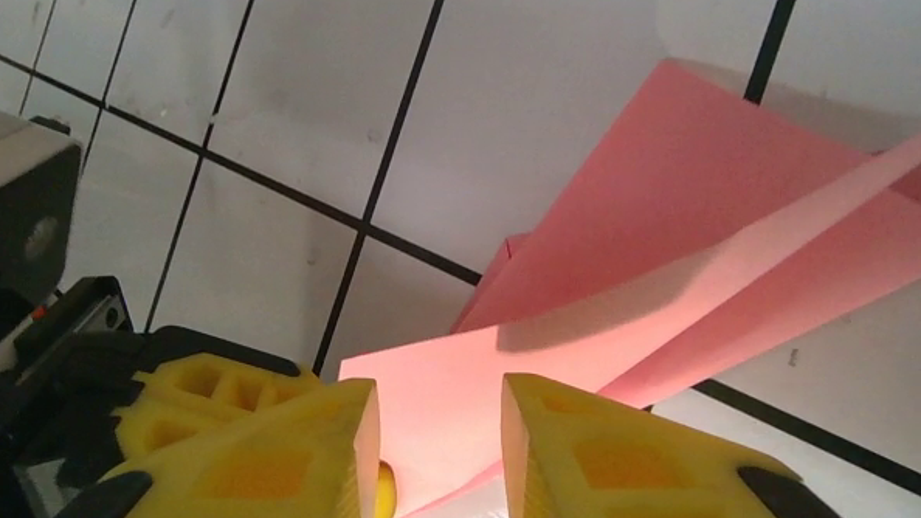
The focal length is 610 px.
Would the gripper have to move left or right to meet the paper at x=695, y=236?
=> right
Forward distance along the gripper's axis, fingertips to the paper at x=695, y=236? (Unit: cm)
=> 5.5
